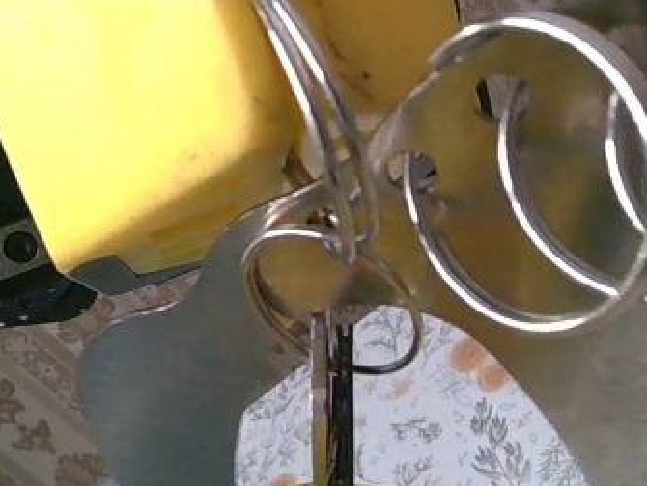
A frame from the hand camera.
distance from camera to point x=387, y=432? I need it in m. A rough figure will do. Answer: 0.61 metres or so.
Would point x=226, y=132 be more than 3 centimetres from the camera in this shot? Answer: Yes
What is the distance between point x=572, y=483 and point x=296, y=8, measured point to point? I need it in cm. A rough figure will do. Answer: My estimate is 48 centimetres.
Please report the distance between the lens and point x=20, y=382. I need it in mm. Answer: 786 millimetres.
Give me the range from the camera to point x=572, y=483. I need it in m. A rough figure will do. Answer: Roughly 0.47 metres from the viewpoint.
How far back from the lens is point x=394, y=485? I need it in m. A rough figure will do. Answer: 0.56 metres from the camera.
